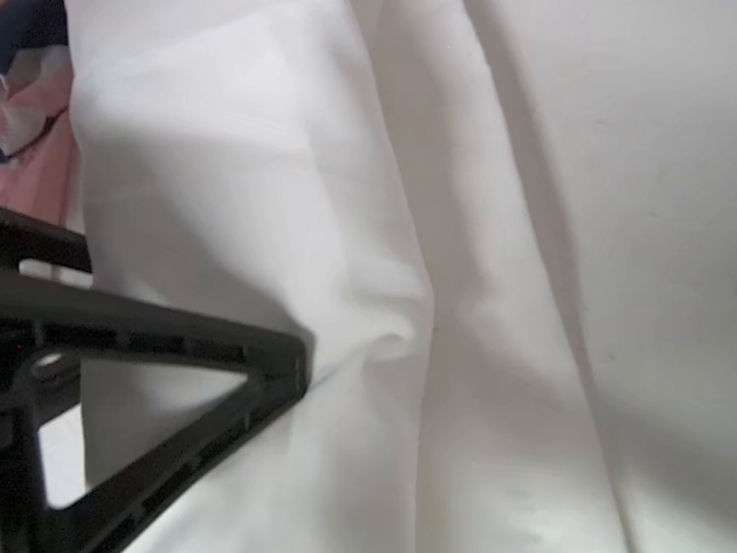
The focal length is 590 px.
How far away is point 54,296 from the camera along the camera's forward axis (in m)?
0.098

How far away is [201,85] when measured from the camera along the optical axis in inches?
5.14

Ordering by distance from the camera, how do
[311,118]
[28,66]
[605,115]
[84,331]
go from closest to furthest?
[84,331] → [311,118] → [605,115] → [28,66]

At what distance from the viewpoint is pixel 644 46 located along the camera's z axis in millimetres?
159

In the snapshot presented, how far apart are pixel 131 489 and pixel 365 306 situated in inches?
2.38

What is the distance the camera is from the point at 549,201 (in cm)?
16.2

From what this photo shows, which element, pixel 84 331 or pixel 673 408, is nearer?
pixel 84 331

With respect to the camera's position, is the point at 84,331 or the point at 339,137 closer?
the point at 84,331

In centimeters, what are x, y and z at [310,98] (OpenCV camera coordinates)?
(-1.3, -3.6, 12.8)

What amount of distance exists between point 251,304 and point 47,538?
0.192 feet

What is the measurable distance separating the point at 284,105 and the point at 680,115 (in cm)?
10.0

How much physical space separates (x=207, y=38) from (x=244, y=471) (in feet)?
0.297

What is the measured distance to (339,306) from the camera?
13.2cm

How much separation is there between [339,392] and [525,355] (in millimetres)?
57

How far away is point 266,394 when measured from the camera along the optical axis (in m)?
0.130

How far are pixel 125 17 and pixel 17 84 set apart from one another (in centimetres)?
12.2

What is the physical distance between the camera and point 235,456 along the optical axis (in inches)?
5.24

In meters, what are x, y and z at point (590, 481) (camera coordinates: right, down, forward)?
(0.056, 0.049, 0.152)

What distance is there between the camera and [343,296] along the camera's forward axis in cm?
13.2

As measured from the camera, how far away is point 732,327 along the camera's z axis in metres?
0.145

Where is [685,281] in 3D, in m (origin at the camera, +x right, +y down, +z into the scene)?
(0.078, 0.001, 0.150)

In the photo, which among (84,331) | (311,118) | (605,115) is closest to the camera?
(84,331)

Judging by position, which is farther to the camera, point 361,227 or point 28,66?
point 28,66
